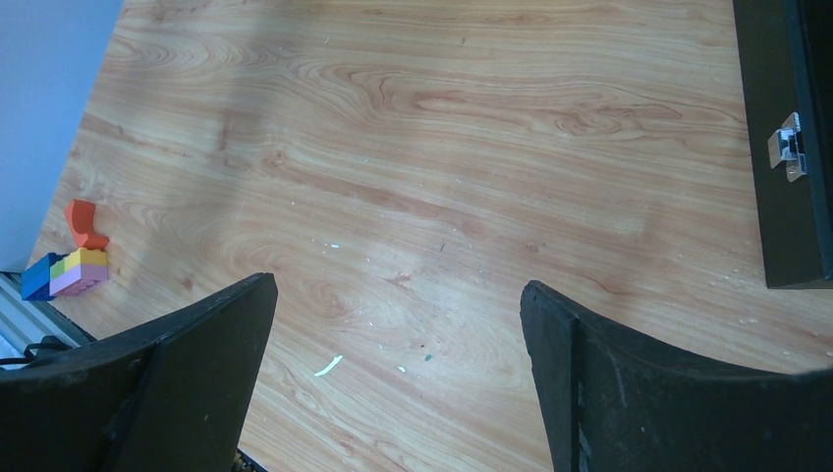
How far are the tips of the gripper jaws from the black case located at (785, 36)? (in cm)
Around 23.1 centimeters, I'd say.
